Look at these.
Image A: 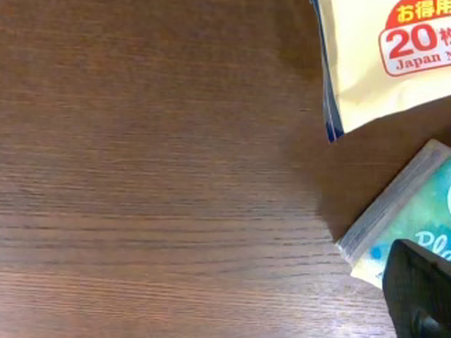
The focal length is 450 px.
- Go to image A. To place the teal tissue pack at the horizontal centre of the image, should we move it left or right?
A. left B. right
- A.
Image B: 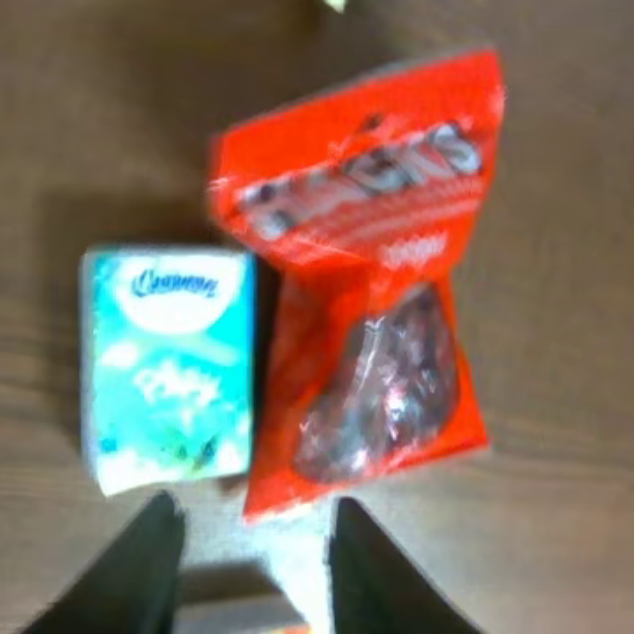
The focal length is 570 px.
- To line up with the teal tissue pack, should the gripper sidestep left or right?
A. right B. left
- B.
